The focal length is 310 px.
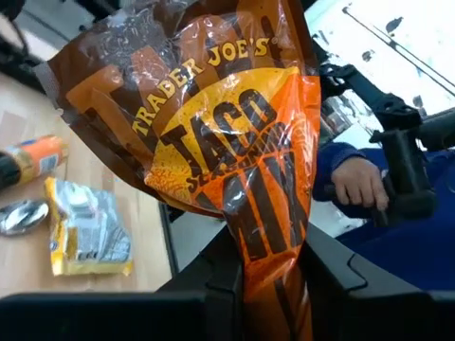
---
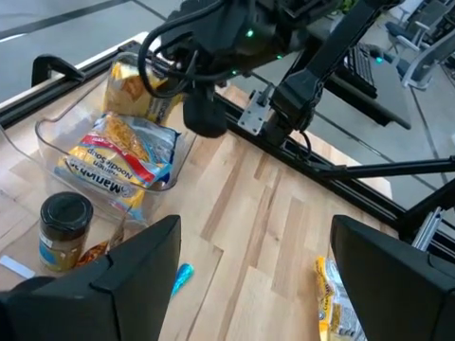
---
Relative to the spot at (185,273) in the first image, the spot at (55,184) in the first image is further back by 334 millimetres.
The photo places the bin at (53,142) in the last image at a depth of 457 millimetres.
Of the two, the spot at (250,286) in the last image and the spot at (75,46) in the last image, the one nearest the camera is the spot at (250,286) in the last image.
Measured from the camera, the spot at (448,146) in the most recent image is 3726 millimetres away.
